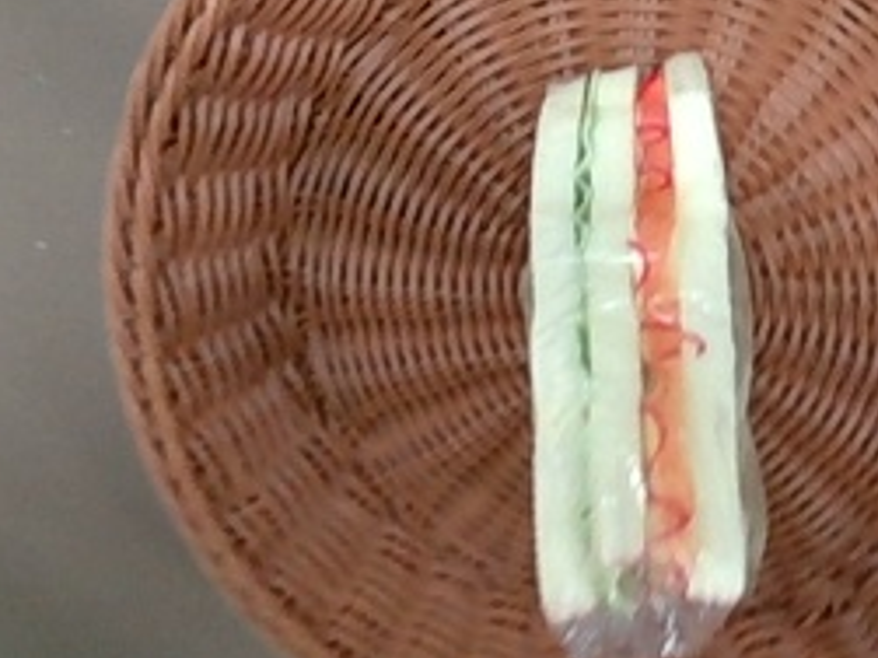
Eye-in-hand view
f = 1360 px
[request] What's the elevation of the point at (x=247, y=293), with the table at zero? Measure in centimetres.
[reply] 2.3
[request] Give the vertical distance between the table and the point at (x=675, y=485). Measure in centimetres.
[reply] 11.4
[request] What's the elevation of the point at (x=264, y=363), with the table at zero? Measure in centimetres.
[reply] 2.0
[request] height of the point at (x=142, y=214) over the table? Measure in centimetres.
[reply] 5.6
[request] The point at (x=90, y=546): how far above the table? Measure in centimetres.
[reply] 0.0
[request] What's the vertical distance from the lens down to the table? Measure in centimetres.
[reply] 40.5
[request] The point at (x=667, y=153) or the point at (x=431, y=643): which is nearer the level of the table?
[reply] point at (x=431, y=643)
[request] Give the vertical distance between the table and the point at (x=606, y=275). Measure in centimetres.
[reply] 8.3
